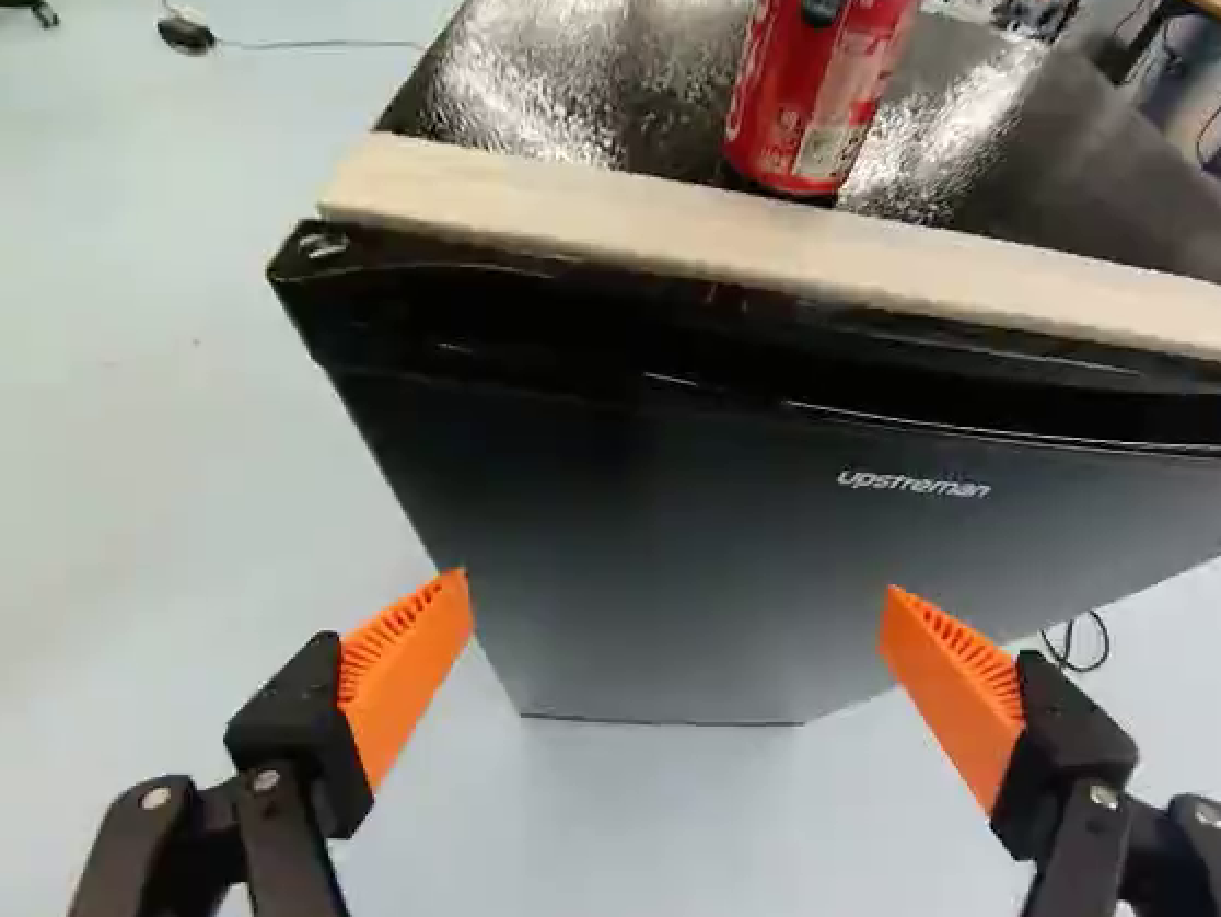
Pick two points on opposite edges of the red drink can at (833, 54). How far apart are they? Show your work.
True size: about 5.4 cm
Endpoints: (749, 32), (890, 69)
Apparent size = sqrt((890 - 749)^2 + (69 - 32)^2) = 146 px
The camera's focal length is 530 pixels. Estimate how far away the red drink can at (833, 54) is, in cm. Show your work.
Depth = focal length * true size / apparent size = 530 * 5.4 / 146 = 19.6 cm
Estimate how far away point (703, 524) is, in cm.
27.8
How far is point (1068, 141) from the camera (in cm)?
32.9
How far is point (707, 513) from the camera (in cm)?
26.8
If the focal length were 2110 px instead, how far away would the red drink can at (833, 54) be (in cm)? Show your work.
Depth = focal length * true size / apparent size = 2110 * 5.4 / 146 = 78.0 cm
